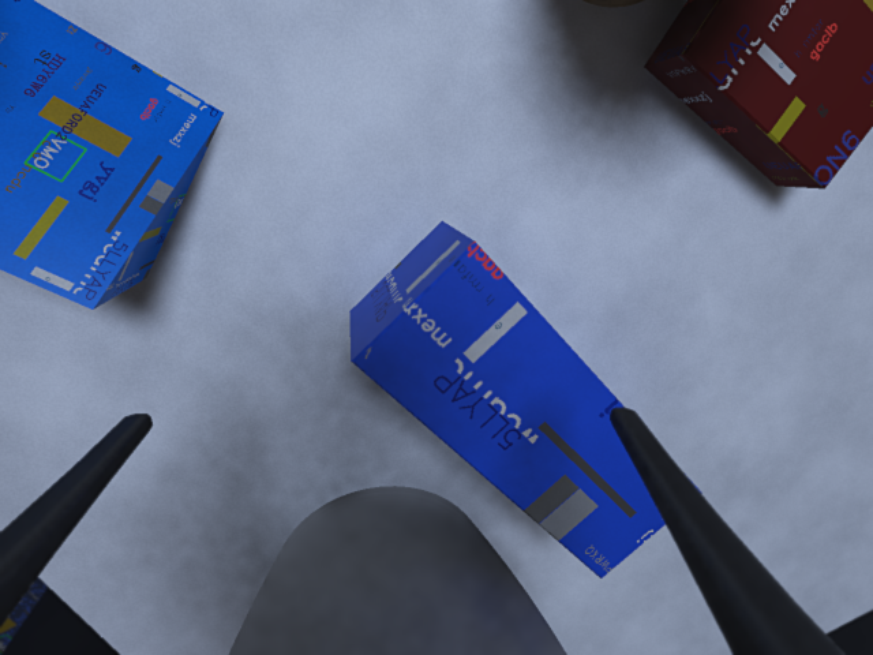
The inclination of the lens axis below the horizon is 69 deg.
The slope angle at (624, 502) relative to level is 0 deg.
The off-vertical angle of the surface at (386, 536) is 11 deg.
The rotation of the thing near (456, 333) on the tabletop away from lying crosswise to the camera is 47 deg.
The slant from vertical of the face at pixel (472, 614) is 6 deg.
